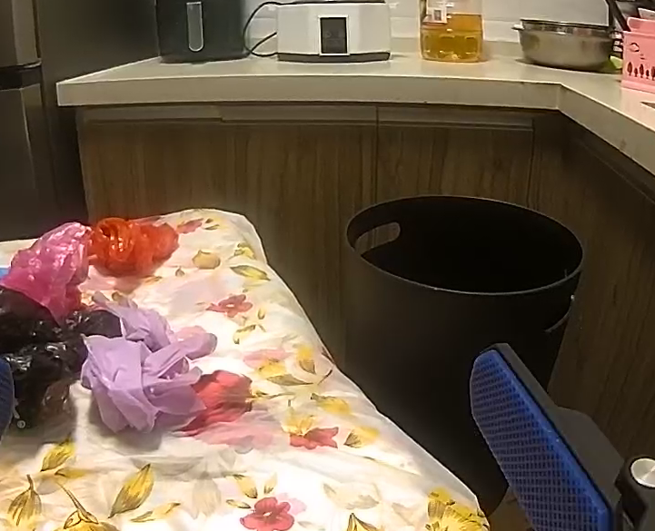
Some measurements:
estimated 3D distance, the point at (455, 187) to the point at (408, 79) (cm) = 22
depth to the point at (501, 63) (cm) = 122
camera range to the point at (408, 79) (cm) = 94
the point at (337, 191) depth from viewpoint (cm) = 106
